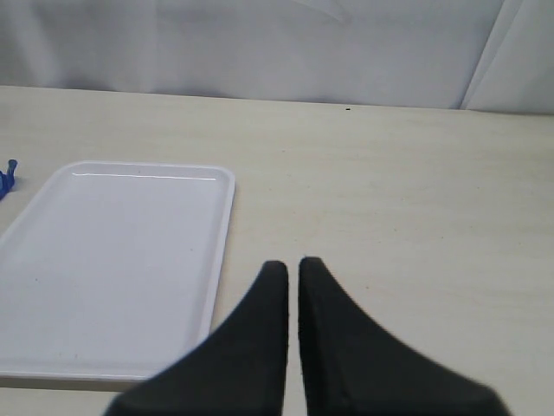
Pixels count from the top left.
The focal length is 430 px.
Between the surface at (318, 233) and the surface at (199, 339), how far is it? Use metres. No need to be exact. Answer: I'd say 0.15 metres.
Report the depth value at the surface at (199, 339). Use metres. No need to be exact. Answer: Roughly 0.31 metres from the viewpoint.
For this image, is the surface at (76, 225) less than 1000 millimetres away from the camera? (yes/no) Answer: Yes.
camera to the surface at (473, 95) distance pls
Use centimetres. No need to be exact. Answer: Close to 61 centimetres.
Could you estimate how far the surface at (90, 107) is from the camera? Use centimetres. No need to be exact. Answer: 61 centimetres from the camera.
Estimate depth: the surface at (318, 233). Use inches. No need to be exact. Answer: 16 inches, roughly.
